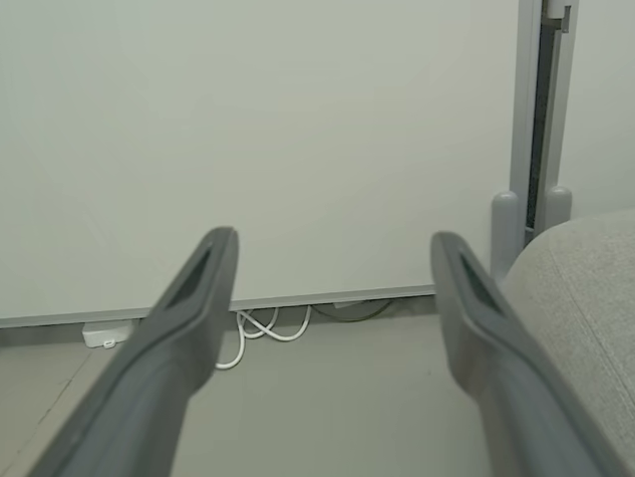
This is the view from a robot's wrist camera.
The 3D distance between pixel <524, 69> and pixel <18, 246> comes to 85 cm.
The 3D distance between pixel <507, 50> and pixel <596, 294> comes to 42 cm.
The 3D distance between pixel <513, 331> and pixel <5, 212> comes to 91 cm.
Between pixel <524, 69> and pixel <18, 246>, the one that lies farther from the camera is pixel <18, 246>.
